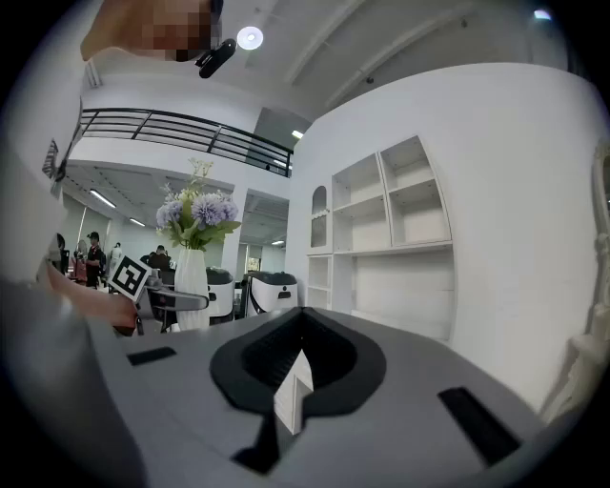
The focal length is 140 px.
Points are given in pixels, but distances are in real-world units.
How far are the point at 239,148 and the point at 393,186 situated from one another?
245.3 centimetres

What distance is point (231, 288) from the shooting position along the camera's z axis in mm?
1211

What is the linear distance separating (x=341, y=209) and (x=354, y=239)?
0.244 meters

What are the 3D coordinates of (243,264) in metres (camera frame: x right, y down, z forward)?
(-2.243, 0.829, 4.886)

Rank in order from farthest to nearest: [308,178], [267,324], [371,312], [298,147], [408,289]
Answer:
1. [298,147]
2. [308,178]
3. [371,312]
4. [408,289]
5. [267,324]

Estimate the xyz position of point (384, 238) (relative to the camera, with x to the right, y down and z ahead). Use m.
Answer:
(0.484, -0.016, 0.823)

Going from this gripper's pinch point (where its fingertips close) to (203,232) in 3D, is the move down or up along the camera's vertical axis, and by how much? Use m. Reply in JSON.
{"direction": "up", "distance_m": 0.070}

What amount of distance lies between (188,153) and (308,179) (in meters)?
1.742

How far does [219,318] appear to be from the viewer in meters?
1.050

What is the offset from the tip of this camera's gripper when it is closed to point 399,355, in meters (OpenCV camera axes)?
(0.050, -0.001, -0.058)

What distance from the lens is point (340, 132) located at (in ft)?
4.674

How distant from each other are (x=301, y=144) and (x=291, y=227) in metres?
1.557

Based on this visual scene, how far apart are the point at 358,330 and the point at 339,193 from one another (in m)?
1.099

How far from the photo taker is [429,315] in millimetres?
536

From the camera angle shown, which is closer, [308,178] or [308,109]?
[308,178]

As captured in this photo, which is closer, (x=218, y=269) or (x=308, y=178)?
(x=218, y=269)

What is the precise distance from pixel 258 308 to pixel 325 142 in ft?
7.004

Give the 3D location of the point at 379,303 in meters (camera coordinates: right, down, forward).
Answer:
(0.453, 0.382, 0.787)

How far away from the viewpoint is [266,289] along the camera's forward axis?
4.488 feet

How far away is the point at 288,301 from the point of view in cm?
148.1

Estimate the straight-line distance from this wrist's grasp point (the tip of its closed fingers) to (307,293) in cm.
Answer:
106.2

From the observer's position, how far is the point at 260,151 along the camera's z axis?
2308 millimetres

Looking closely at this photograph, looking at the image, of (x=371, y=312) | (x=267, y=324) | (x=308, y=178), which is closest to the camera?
(x=267, y=324)

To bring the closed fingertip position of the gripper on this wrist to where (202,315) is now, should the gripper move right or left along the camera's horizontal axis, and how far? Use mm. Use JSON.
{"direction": "left", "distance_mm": 183}

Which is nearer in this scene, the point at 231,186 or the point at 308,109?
the point at 231,186

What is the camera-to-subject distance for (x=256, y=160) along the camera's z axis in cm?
217.6

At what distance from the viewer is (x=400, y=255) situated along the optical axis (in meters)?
0.727
